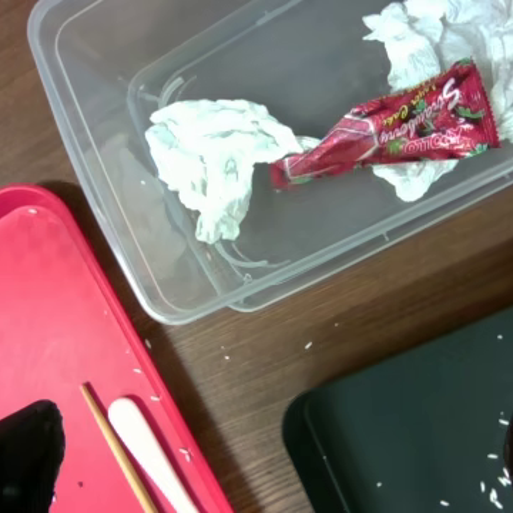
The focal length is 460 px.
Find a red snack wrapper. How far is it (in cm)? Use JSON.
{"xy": [425, 123], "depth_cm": 27.1}
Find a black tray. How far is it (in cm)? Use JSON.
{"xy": [394, 432], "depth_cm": 29.9}
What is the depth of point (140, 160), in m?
0.301
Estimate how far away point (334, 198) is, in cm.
30.8
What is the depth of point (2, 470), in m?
0.076
